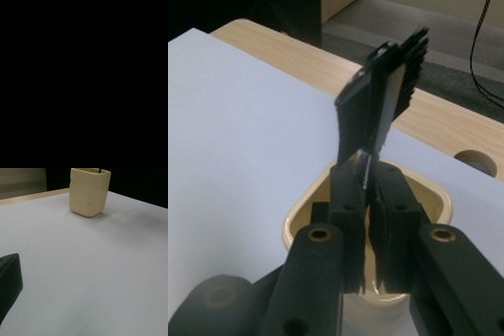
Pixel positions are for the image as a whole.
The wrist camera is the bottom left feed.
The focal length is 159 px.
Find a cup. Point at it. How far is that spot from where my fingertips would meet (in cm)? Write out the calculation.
Where the fingertips would meet: pixel (95, 257), depth ≈ 11.2 cm
Cup: pixel (88, 191), depth ≈ 37.5 cm
Forward = object depth - fingertip depth = 37.5 - 11.2 = 26.3 cm
Right of the fingertips ≈ 0.8 cm
Down from the fingertips ≈ -14.1 cm
Distance = √(forward² + right² + down²) = √(26.3² + 0.8² + (-14.1)²) = 29.9 cm
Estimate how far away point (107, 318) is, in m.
0.185
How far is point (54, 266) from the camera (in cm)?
25.1
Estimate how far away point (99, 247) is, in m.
0.310
